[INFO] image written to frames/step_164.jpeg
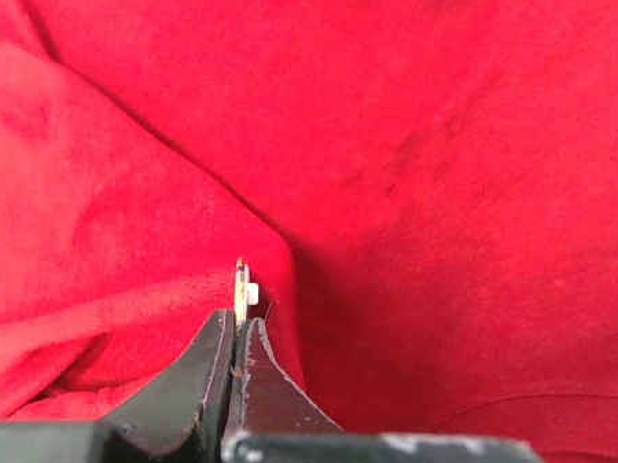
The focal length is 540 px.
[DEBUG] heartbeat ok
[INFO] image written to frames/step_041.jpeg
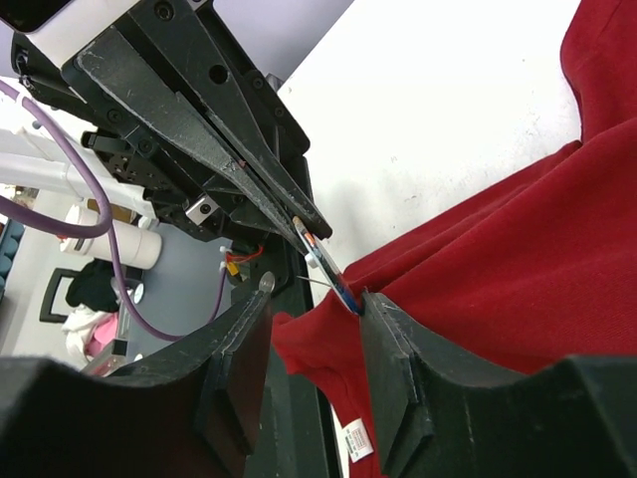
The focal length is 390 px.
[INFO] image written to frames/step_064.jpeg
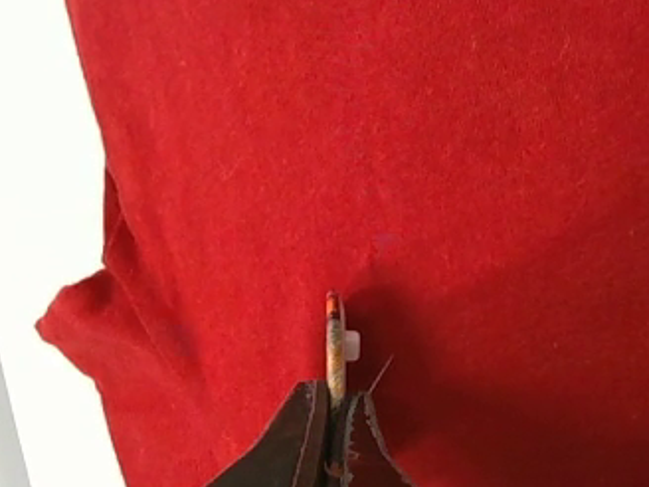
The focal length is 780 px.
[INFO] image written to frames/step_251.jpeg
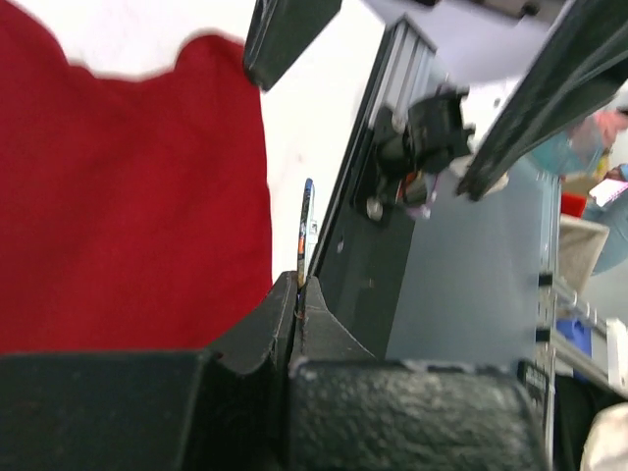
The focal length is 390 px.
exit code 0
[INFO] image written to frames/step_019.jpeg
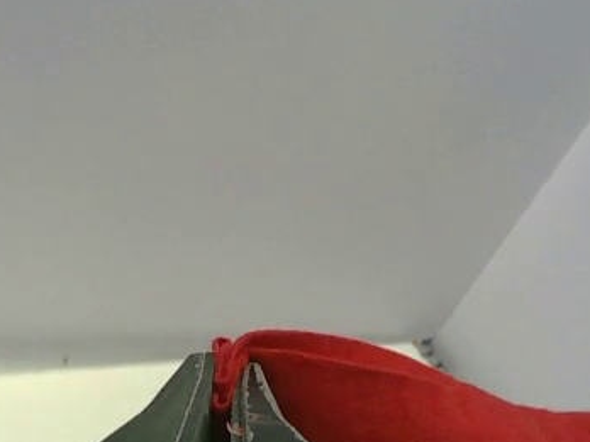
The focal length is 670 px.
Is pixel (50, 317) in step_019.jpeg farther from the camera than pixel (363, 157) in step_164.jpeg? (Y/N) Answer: Y.
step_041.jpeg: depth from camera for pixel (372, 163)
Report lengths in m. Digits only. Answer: 0.397
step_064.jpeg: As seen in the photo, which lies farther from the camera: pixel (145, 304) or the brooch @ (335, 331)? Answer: pixel (145, 304)
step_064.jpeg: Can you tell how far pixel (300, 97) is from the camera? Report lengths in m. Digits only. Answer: 0.177
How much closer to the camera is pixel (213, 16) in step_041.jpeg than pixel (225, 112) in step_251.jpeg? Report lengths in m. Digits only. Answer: 0.239
